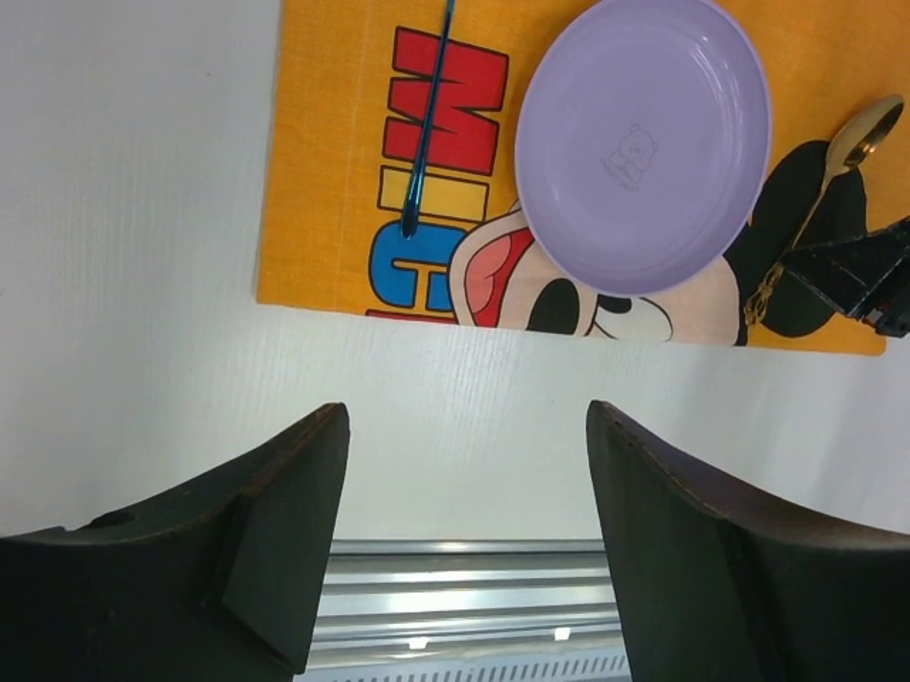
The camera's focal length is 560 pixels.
Query: Relative to my fingertips, how far to the side is the placemat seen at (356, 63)?
1: right 2.6 in
2: left 2.6 in
Result: 2
Query: Moving forward 6 in along where it's aimed, does the hand stay short of the blue fork?
1: Yes
2: No
Result: 1
Query: Is the separation between the round lilac plastic plate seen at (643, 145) and the tool tip below 17 in?
1: No
2: Yes
Result: 2
